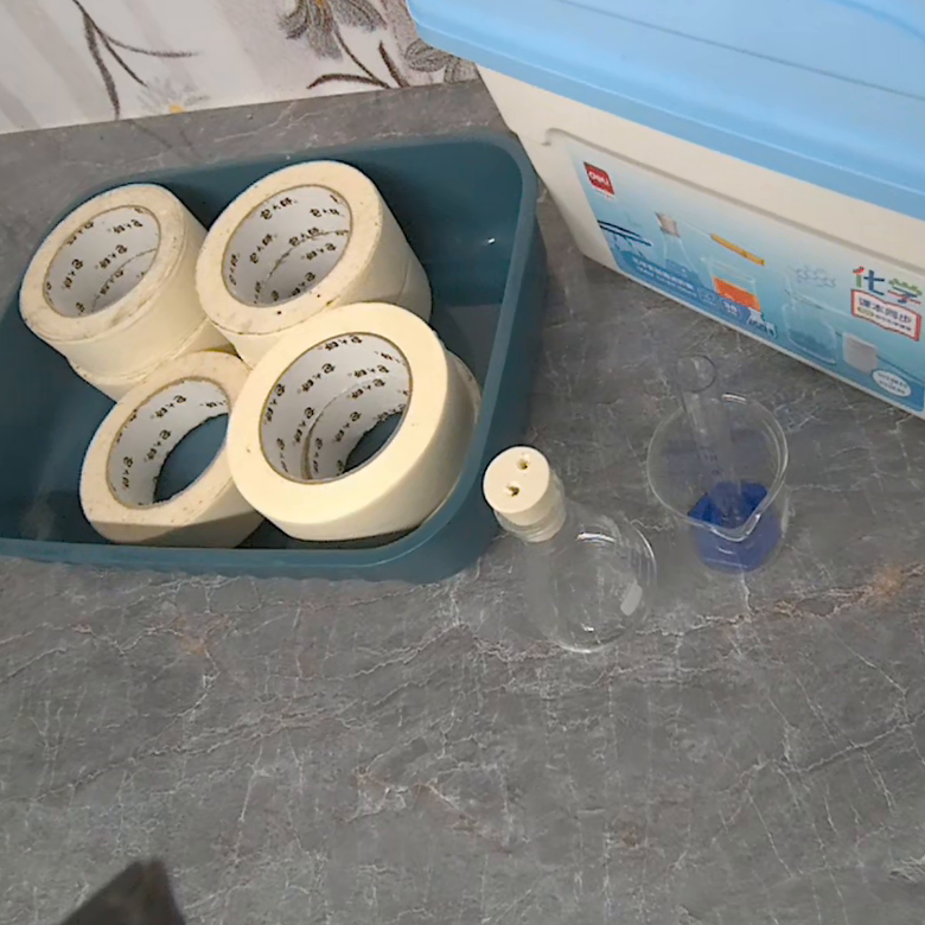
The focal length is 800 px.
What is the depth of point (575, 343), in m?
0.471
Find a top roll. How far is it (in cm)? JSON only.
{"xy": [305, 248], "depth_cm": 49.6}
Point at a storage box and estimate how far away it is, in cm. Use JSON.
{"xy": [922, 45], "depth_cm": 25.6}
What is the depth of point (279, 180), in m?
0.475
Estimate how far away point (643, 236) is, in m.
0.406
